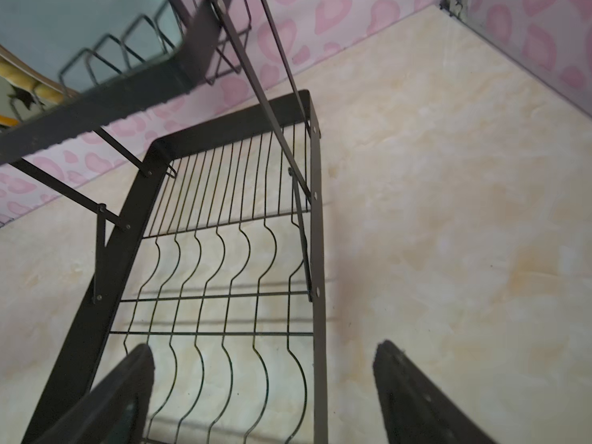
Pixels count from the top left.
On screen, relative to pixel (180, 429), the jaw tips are higher.
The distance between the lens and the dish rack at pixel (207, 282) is 34 centimeters.
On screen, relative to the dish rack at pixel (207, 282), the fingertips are lower.
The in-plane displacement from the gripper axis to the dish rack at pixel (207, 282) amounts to 6 centimeters left and 15 centimeters down.
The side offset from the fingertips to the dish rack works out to 6 centimeters left.
